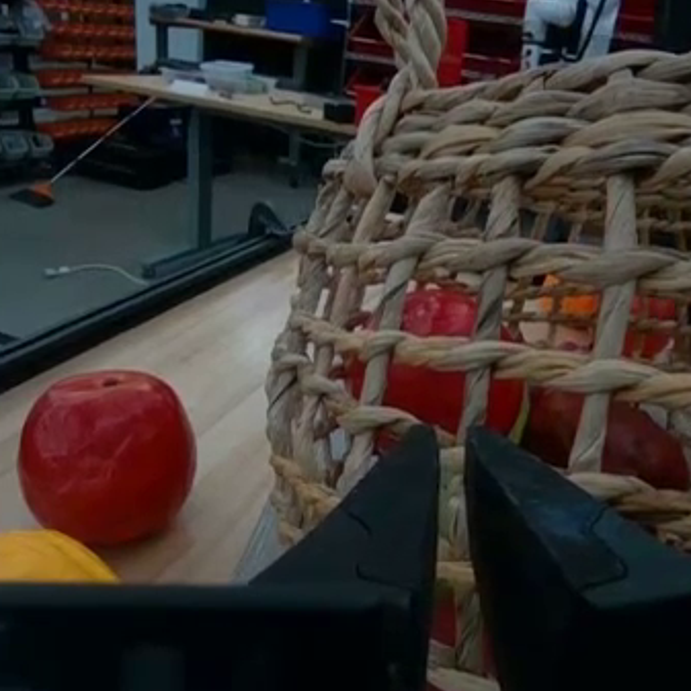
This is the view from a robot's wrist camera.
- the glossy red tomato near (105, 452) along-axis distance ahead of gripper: 16.6 centimetres
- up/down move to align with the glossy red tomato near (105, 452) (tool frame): down: 9.0 centimetres
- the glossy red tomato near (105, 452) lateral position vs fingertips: left: 14.3 centimetres
